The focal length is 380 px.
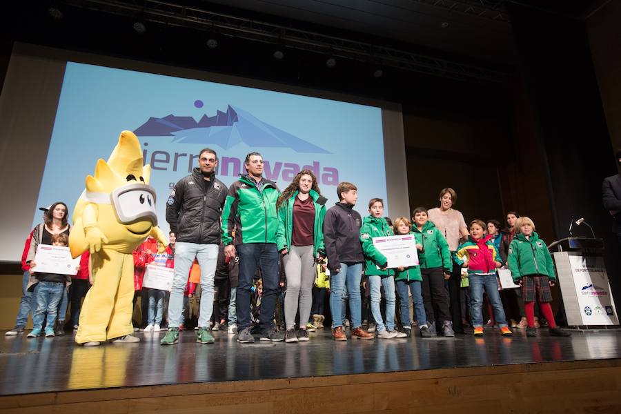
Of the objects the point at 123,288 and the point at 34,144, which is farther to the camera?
the point at 34,144

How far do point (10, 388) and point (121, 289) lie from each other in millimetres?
1924

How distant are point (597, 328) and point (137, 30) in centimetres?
823

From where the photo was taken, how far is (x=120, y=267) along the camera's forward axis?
3240mm

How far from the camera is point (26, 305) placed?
16.7 feet

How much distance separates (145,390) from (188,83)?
6367mm

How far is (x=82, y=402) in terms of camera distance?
1384 mm

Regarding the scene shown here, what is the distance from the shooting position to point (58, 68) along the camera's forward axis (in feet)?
20.4

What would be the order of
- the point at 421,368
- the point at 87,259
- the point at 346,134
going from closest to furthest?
the point at 421,368, the point at 87,259, the point at 346,134

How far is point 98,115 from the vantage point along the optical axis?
243 inches

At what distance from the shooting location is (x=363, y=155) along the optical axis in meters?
7.57

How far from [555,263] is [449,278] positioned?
1.85 m

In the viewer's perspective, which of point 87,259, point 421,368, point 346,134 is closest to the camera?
point 421,368

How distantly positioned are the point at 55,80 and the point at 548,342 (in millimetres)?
7610

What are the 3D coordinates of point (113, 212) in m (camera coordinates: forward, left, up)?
(3.20, 1.68, -0.04)

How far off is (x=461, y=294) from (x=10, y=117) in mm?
7759

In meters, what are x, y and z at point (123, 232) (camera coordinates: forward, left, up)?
(3.21, 1.60, -0.22)

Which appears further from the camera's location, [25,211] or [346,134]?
[346,134]

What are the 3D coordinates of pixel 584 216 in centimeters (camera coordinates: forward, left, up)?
(544, -397, -14)

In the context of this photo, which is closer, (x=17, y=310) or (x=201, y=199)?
(x=201, y=199)

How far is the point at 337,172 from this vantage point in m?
7.24

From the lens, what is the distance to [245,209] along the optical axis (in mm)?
3402

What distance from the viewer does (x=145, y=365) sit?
203 cm
